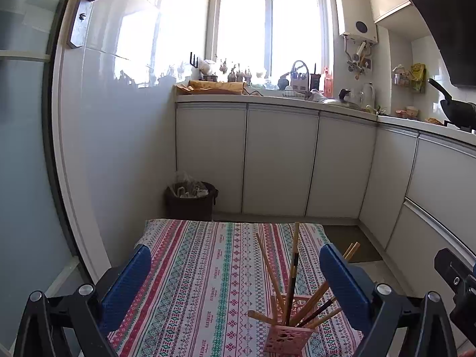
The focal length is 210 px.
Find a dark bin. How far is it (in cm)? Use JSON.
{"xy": [192, 209], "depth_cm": 98.9}
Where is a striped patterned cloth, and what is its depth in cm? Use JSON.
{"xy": [186, 327], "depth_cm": 33.1}
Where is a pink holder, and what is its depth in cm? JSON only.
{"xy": [284, 340], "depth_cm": 26.1}
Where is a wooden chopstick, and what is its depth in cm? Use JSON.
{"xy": [280, 300], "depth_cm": 30.7}
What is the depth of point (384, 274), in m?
0.823
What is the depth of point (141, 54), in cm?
60.9
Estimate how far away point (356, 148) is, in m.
1.073
